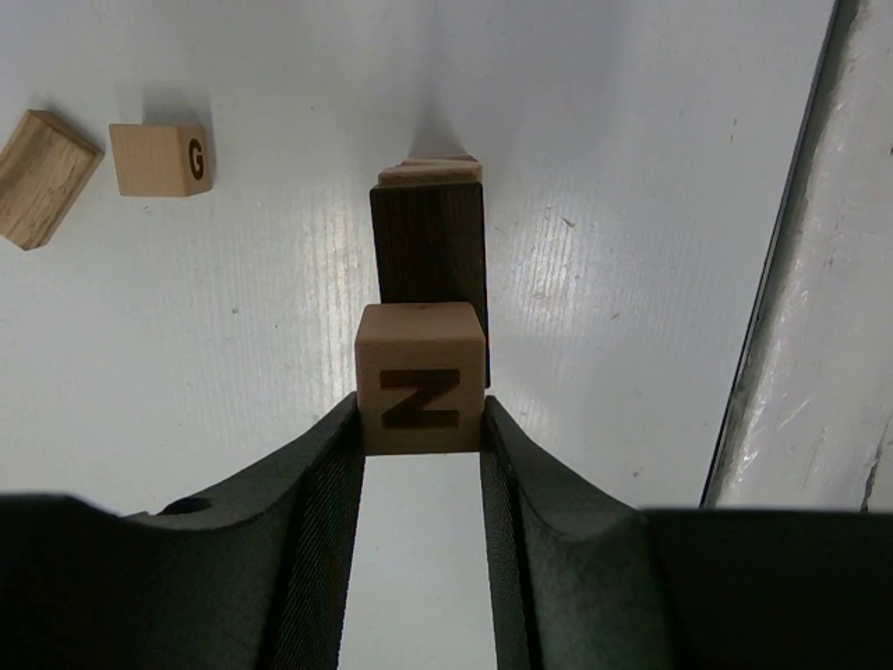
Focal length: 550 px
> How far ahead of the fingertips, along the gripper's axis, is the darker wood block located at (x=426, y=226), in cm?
3.3 cm along the approach axis.
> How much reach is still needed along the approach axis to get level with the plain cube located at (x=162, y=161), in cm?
12.5 cm more.
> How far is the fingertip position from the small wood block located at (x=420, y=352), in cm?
Approximately 3.0 cm.
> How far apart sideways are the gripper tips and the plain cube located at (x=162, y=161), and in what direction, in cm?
Looks like 11.7 cm to the left.
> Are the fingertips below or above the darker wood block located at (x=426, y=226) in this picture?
The fingertips appear below the darker wood block located at (x=426, y=226) in the picture.
